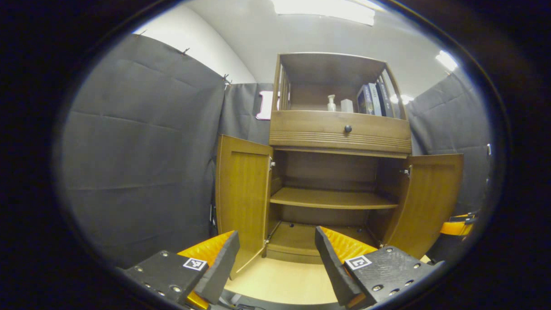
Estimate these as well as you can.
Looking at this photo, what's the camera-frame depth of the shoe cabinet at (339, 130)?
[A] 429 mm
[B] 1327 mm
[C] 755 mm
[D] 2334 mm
A
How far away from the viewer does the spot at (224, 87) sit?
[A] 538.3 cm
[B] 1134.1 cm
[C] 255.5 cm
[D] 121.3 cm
D
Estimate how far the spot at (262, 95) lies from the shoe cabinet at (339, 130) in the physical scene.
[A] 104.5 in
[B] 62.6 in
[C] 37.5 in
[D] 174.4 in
C
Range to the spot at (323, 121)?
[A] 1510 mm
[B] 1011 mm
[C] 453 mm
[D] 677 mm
C
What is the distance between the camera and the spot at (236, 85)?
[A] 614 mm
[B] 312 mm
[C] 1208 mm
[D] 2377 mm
C
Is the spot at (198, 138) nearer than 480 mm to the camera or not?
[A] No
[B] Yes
A
